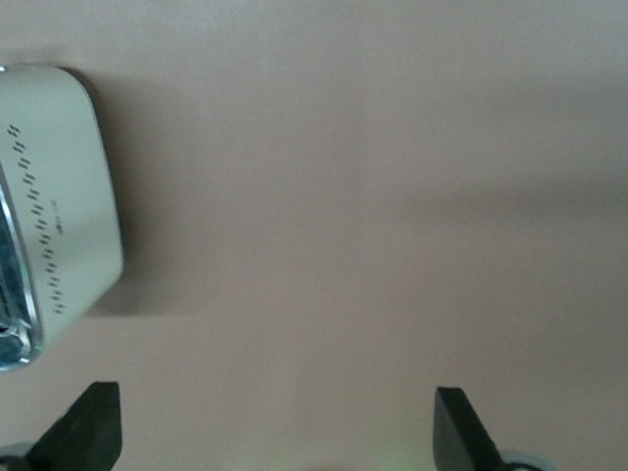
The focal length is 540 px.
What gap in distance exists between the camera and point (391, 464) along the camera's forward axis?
674 mm

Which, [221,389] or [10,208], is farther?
[221,389]

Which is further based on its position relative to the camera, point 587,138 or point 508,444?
point 508,444

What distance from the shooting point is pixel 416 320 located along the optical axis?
597mm

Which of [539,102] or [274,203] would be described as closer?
[539,102]

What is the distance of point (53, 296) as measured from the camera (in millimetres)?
463

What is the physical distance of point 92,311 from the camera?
2.102 feet

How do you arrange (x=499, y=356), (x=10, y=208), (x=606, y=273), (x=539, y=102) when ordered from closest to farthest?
(x=10, y=208) < (x=539, y=102) < (x=606, y=273) < (x=499, y=356)

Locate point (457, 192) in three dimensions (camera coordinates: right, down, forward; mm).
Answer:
(146, -44, 540)

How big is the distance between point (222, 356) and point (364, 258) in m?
0.21

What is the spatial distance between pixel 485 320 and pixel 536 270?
0.252 ft

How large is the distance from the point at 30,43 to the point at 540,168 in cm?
52.8

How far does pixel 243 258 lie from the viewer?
23.36 inches

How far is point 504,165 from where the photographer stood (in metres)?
0.53

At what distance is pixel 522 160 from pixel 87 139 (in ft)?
1.40

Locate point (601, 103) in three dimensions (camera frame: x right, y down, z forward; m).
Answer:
(0.269, -0.123, 0.494)

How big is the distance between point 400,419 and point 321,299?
18.2 cm

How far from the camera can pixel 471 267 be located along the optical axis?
1.861 ft

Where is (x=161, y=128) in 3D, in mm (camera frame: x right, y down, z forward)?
(-158, -111, 550)

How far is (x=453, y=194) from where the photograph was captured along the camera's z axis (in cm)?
54.1

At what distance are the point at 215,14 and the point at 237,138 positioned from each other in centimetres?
12.1

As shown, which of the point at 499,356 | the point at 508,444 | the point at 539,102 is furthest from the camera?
the point at 508,444

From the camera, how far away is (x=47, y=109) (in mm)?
464
